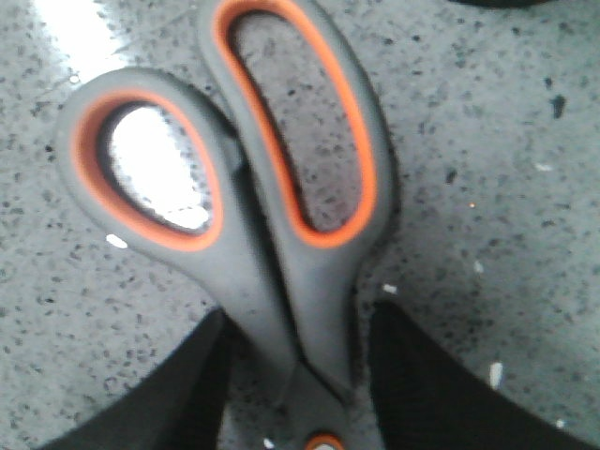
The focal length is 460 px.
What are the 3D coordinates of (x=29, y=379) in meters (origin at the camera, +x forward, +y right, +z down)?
(0.125, -0.074, 0.044)

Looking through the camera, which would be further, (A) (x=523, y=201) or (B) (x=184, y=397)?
(A) (x=523, y=201)

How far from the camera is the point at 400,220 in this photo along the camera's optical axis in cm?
12.3

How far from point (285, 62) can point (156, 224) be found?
5.3cm

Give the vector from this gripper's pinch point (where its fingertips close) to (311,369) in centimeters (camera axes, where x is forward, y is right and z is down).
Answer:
(0.2, 0.1, 0.8)

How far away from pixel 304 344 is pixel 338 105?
0.204ft

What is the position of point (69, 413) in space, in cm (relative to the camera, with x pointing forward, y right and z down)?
(12.6, -6.3, 5.4)

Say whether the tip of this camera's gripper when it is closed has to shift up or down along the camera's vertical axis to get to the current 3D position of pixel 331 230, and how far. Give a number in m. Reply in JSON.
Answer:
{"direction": "up", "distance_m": 0.028}

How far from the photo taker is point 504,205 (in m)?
0.124

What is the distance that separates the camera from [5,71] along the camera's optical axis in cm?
11.7

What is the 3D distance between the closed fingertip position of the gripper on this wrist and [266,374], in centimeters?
1.4

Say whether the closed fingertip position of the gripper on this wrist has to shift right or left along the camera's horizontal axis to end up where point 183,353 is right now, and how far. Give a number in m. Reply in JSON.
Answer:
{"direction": "left", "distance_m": 0.024}

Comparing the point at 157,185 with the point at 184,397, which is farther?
the point at 157,185

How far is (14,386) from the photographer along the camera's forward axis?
125 millimetres

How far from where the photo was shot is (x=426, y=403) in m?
0.073

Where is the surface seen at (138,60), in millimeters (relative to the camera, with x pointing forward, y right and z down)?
(117, -42, -39)

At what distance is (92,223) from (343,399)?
0.267 feet

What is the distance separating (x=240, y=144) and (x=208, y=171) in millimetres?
10

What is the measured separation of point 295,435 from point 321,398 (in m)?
0.013

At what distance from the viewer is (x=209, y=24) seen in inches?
4.39

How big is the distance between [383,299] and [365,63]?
0.063 metres

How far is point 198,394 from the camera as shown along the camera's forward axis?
8.0 cm

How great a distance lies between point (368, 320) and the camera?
126 millimetres

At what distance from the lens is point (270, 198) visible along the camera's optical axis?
0.374ft
